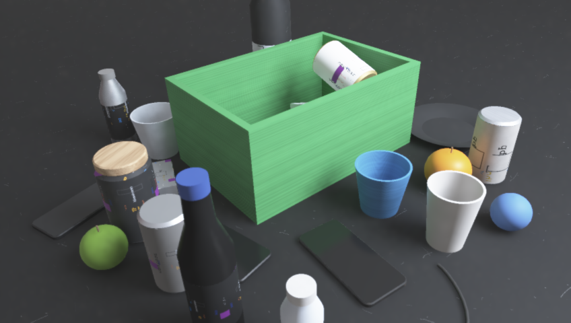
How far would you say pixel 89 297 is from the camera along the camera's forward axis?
1.927 feet

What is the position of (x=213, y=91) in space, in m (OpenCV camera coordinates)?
(-0.137, -0.134, 0.838)

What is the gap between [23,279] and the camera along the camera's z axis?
618 millimetres

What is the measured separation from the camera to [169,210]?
0.542 meters

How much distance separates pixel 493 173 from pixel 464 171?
74mm

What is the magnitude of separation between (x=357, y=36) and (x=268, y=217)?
0.955 meters

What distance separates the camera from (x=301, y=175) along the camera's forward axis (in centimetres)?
71.5

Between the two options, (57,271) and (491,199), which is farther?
(491,199)

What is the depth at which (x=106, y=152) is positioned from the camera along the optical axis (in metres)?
0.627

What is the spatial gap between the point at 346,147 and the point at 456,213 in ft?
0.775

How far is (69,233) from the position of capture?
69.6cm

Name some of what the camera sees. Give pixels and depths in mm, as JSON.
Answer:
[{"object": "bottle", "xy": [115, 108], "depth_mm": 872}, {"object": "can", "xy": [493, 143], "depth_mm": 716}]

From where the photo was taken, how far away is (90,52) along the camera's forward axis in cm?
142.9

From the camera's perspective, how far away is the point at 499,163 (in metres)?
0.734

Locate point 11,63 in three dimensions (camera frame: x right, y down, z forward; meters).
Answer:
(-0.855, -0.305, 1.370)

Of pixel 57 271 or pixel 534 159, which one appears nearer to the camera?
pixel 57 271

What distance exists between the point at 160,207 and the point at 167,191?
0.689 ft
